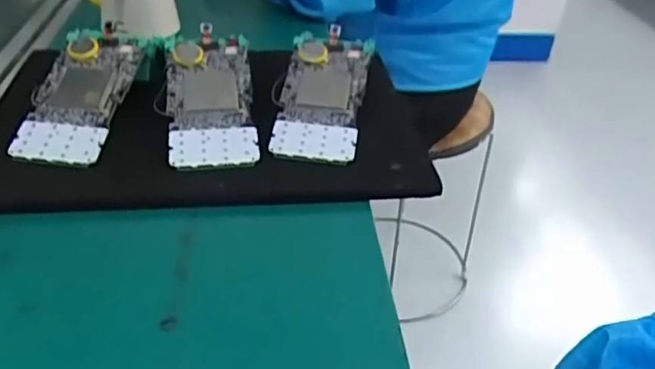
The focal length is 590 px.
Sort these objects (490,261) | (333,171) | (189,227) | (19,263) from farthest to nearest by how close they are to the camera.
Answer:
1. (490,261)
2. (333,171)
3. (189,227)
4. (19,263)

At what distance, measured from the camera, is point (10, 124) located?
17.40 inches

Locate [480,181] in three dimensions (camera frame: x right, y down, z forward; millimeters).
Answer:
(351, -6, 1344)

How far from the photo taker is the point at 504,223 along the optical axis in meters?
1.592

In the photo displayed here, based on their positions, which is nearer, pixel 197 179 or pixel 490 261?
pixel 197 179

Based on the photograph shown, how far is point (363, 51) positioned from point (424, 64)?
496 mm

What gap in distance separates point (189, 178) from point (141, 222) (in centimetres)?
4.8

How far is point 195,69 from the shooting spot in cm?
48.1

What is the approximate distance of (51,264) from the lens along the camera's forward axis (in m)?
0.359

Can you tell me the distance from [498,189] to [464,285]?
26.0cm

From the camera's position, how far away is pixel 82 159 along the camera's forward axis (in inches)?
16.73

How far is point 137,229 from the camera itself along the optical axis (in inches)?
15.18

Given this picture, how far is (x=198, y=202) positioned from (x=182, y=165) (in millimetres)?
36

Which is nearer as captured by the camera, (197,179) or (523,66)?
(197,179)

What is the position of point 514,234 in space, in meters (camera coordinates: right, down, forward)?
(0.529, 0.140, 1.657)

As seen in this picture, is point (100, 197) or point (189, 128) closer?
point (100, 197)

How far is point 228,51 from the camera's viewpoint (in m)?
0.500

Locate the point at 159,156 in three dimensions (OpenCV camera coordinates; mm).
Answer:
(-124, -21, 430)

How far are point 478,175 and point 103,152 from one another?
1013 millimetres

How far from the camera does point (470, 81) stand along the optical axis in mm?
1094

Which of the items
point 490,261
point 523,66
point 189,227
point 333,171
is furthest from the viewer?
point 523,66

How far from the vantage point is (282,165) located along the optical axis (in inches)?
17.37

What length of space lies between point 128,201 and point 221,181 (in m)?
0.064
